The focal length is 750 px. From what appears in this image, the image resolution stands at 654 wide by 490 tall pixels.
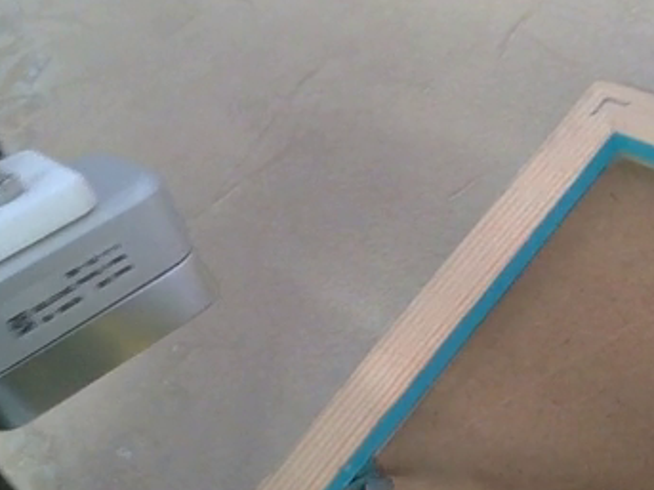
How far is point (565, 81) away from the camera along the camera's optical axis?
0.233 metres

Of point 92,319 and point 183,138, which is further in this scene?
point 183,138

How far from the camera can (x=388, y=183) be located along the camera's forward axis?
0.238 meters

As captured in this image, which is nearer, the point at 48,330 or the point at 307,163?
the point at 48,330

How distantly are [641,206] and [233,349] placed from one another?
0.122 meters

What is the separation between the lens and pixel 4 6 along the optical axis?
41.6 cm

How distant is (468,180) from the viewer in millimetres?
227

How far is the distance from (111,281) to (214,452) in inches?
4.16

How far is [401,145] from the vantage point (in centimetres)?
24.6

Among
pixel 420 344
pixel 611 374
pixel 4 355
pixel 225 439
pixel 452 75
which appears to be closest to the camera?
pixel 4 355

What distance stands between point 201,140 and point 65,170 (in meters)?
0.172

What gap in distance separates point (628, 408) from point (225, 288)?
130 mm

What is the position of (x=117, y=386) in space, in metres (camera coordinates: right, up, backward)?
(-0.066, -0.045, -0.237)

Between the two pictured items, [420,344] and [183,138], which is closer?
[420,344]

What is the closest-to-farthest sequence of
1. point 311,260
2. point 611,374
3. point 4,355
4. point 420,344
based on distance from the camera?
point 4,355 → point 611,374 → point 420,344 → point 311,260

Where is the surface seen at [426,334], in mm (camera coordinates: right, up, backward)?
(25, -23, -188)

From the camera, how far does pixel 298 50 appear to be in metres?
0.295

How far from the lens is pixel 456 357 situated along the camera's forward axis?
18.4 cm

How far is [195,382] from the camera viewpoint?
0.738 ft

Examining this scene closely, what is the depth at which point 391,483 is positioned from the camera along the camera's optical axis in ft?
0.563

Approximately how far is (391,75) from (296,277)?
0.273 feet

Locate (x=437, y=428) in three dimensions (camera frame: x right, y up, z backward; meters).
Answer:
(0.027, -0.044, -0.176)

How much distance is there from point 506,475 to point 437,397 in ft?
0.087
